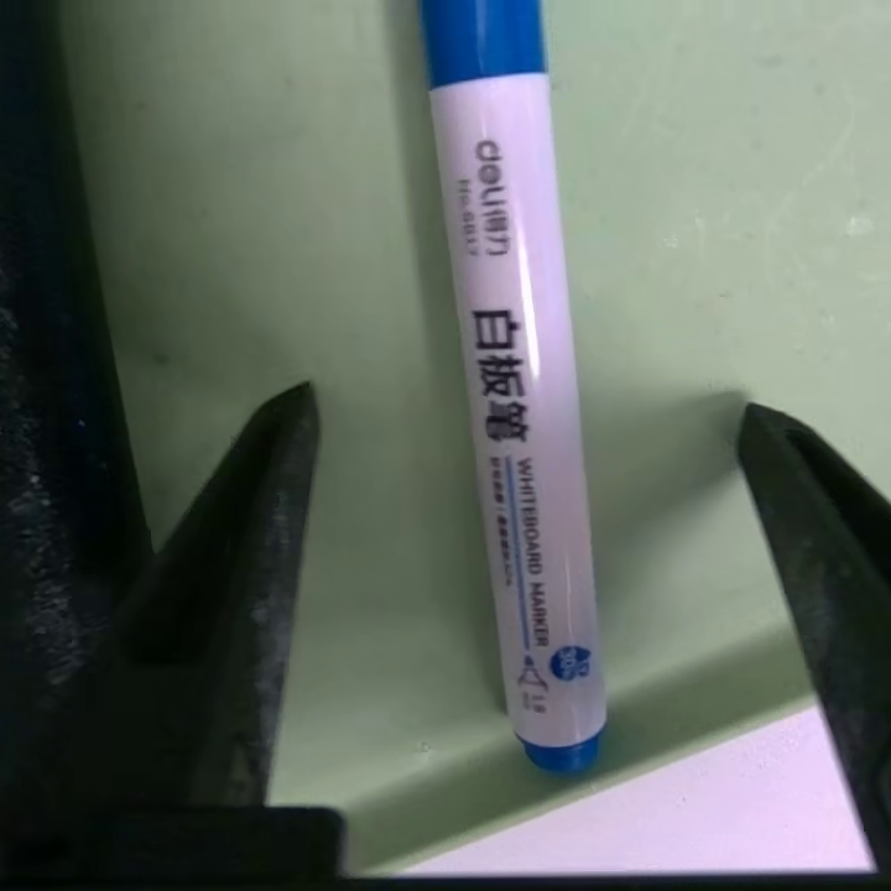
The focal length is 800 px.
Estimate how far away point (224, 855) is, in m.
0.06
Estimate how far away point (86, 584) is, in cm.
8.9
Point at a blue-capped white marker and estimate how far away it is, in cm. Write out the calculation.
Location: (563, 666)
Edges: (469, 389), (575, 377)
Size in the image = √((575 - 469)² + (389 - 377)²) = 107 px
True size ≈ 1.4 cm
Distance = focal length · true size / size in the image = 800 · 1.4 / 107 = 10.5 cm
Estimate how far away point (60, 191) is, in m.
0.08
